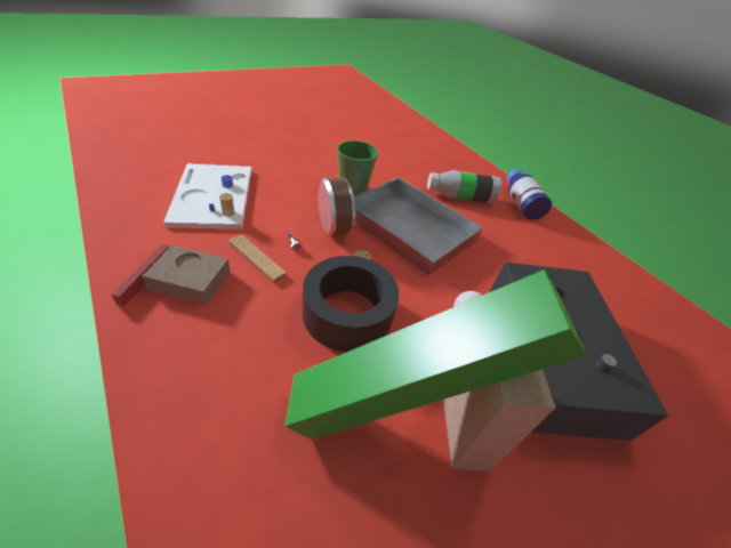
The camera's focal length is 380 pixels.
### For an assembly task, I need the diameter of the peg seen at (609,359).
14 mm.

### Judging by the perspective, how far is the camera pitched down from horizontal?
44 deg.

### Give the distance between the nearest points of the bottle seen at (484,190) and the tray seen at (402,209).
32 mm.

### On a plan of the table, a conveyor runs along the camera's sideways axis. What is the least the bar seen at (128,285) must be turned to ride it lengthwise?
76 deg.

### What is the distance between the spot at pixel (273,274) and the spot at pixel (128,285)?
168 mm.

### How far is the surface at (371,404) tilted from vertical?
0 deg.

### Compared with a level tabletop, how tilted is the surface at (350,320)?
1 deg.

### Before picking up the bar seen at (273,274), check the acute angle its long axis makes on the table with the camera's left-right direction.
43 deg.

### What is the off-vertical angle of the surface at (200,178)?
90 deg.

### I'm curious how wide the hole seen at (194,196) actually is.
41 mm.

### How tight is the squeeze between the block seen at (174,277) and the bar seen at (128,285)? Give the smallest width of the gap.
7 mm.

